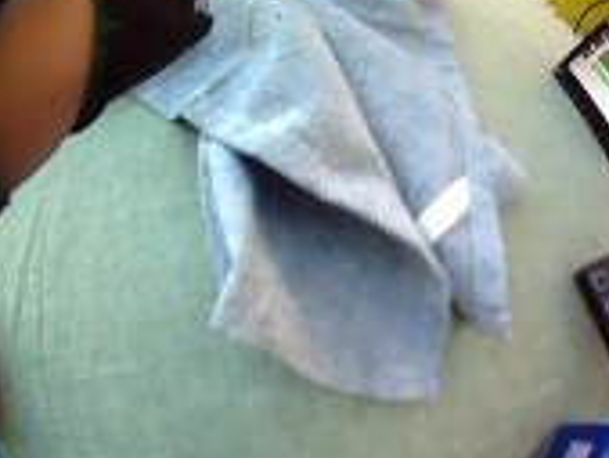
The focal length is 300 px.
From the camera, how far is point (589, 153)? about 17.9 centimetres
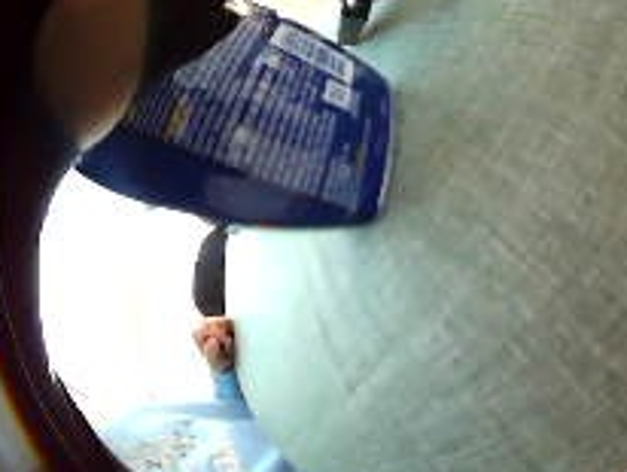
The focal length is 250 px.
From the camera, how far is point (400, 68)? about 11.1 centimetres
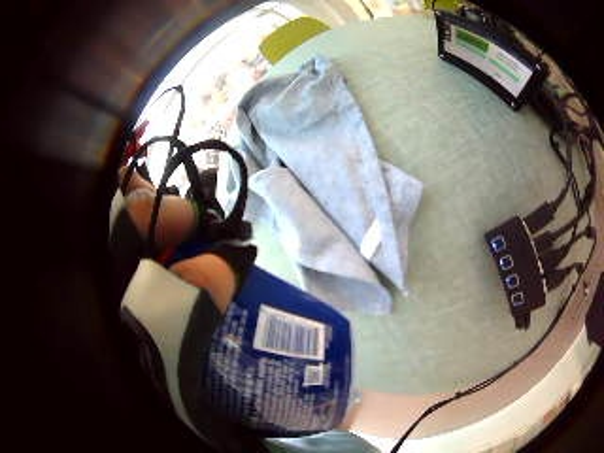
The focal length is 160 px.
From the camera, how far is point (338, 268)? about 14.4 centimetres
